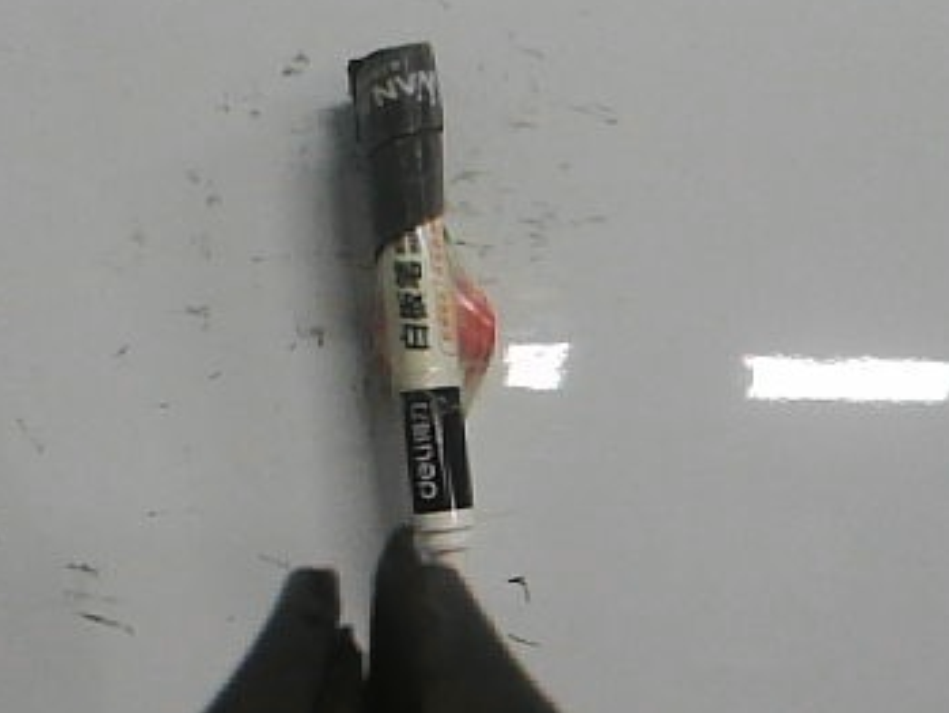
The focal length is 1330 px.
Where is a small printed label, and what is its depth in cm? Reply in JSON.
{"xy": [436, 444], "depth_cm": 29.8}
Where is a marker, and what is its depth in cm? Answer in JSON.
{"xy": [436, 317], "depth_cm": 30.3}
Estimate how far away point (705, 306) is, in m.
0.329
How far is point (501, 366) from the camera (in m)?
0.328
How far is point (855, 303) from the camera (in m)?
0.328
